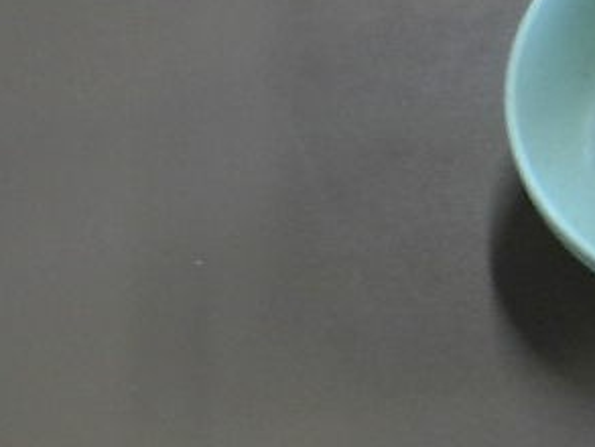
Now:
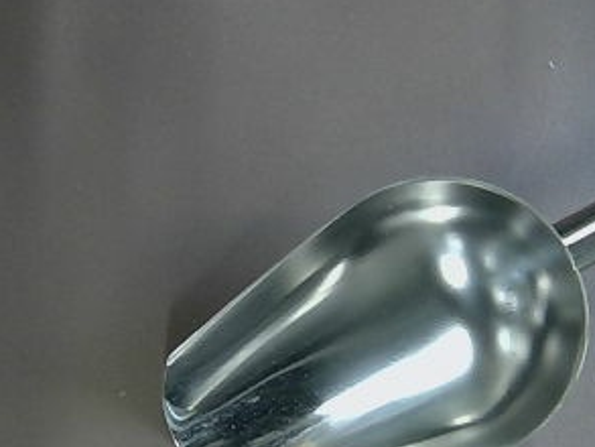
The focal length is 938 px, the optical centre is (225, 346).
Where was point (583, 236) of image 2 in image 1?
out of view
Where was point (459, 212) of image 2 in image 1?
out of view
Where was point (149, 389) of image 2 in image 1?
out of view
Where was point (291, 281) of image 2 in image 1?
out of view
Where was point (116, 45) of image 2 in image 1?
out of view
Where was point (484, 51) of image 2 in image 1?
out of view
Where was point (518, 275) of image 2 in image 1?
out of view
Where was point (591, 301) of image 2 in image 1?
out of view
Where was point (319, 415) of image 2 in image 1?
out of view
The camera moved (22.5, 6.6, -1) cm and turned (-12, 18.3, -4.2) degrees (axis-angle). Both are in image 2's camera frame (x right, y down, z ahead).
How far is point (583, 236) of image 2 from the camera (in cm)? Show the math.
In image 1: out of view, so can't triangulate
Estimated depth ≈ 31.2 cm
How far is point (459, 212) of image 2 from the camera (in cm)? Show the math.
In image 1: out of view, so can't triangulate
Estimated depth ≈ 31.9 cm
